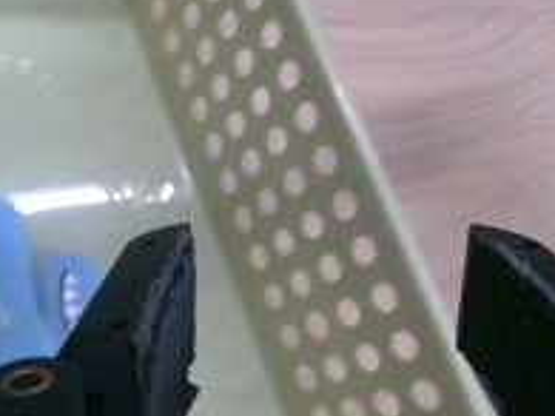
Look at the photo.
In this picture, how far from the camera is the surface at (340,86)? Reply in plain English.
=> Roughly 7.2 inches from the viewpoint.
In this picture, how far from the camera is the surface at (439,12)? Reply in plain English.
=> Roughly 15.9 inches from the viewpoint.
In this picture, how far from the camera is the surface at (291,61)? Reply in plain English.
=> Roughly 7.5 inches from the viewpoint.
